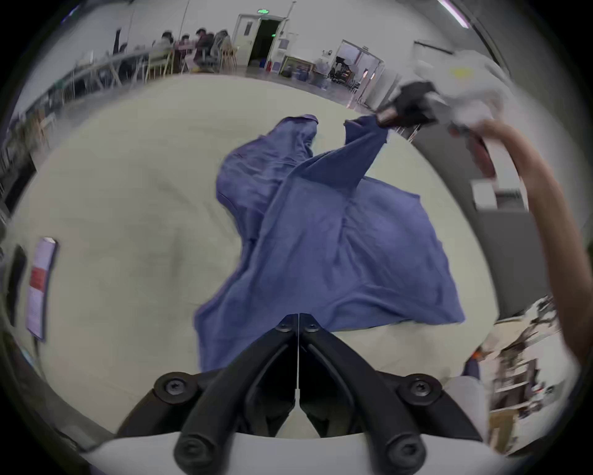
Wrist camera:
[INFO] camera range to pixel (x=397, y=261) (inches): 11.6
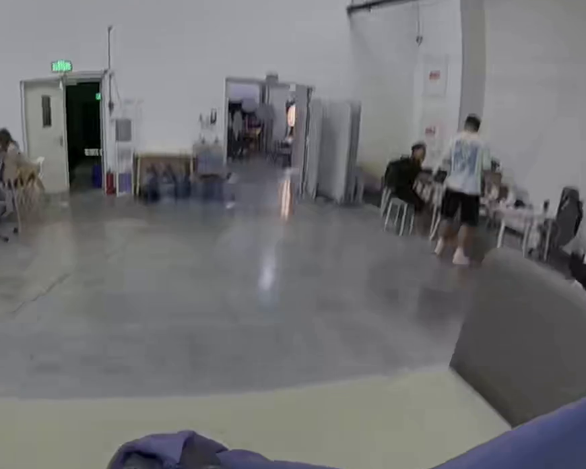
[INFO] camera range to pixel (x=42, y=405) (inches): 33.8
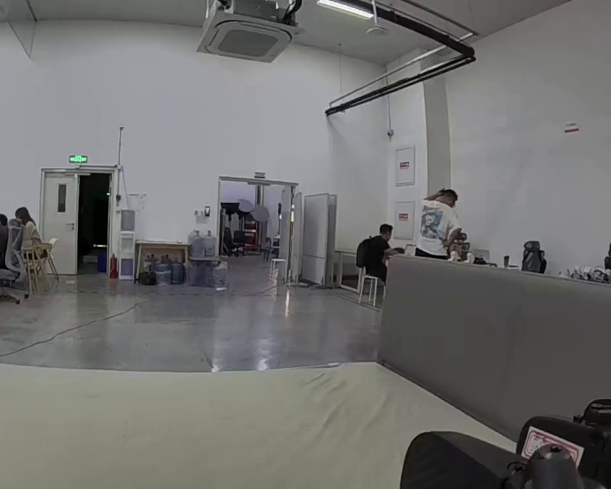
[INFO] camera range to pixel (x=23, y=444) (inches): 25.8
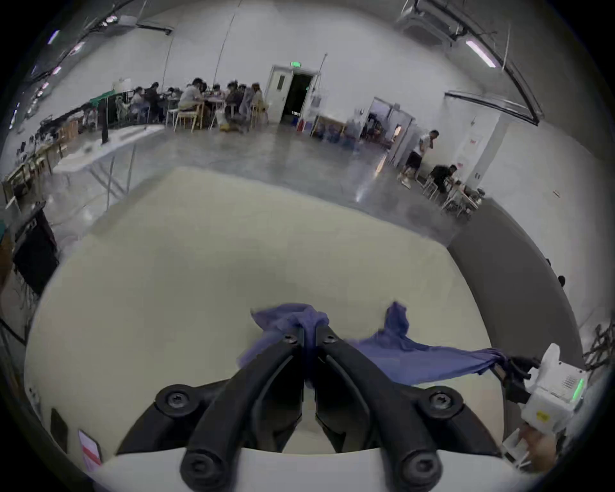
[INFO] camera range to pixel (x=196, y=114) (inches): 107.5
